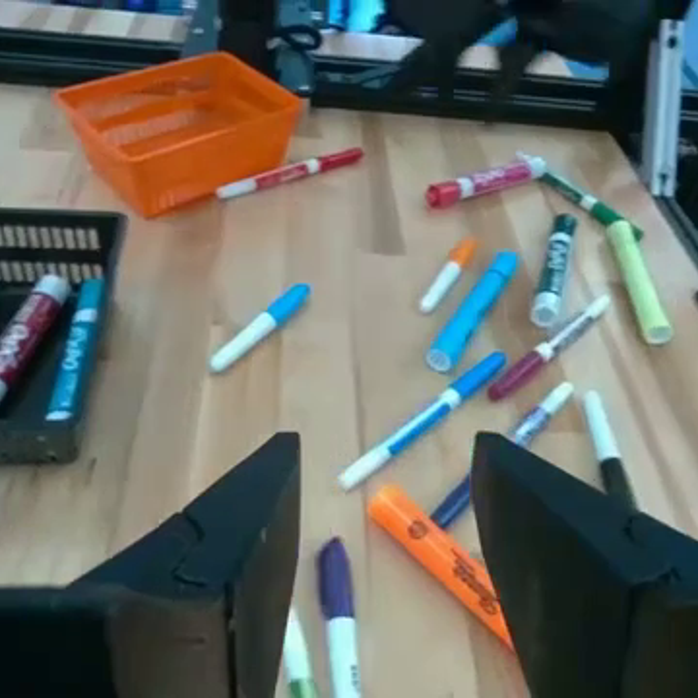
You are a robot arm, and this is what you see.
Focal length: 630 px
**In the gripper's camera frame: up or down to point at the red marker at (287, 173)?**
The answer is up.

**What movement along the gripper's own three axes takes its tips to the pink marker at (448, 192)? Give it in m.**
Travel 0.078 meters right, 0.007 meters up and 0.407 meters forward.

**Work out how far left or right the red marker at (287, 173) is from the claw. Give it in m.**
Looks like 0.048 meters left.

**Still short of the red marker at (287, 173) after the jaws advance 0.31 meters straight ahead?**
yes

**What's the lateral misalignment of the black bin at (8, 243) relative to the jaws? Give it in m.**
0.202 meters left, more or less.

